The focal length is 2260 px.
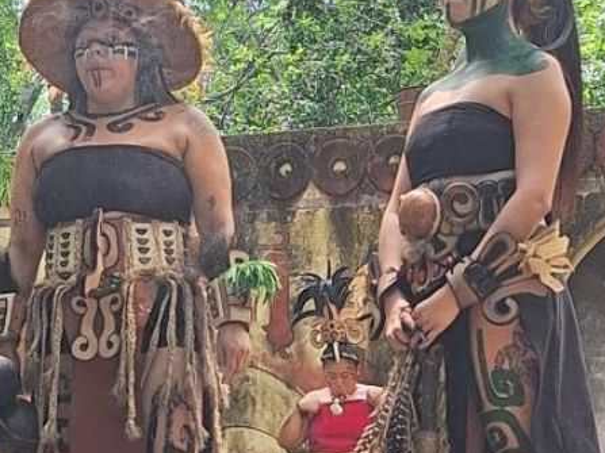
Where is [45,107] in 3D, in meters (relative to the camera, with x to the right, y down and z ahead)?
(-2.54, -1.18, 22.27)

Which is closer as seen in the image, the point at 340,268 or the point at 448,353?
the point at 448,353

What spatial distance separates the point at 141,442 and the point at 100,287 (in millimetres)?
430

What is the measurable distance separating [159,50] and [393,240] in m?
1.31

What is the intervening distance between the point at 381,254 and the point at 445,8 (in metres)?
0.60

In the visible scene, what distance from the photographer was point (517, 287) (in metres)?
5.12

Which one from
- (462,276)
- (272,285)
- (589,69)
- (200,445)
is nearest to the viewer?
(462,276)

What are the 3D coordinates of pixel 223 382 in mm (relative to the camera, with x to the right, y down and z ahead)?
(-214, 425, 6168)

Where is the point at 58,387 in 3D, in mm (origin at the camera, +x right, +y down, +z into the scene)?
(-653, 432, 6037)

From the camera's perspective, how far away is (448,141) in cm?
523

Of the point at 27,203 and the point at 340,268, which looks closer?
the point at 27,203

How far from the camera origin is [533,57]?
5.27 metres

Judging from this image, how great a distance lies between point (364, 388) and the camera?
9712mm

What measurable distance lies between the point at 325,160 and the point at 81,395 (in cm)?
478

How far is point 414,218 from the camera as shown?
513 cm

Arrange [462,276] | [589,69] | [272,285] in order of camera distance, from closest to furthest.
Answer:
[462,276]
[272,285]
[589,69]

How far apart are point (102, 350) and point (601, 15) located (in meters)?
13.4

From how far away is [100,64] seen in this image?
6.21 meters

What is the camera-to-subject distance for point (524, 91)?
17.0ft

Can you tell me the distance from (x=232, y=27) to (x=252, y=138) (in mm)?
9619

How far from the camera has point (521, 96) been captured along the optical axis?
5175 mm

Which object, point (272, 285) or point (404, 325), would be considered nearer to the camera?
point (404, 325)

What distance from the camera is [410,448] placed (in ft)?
16.8
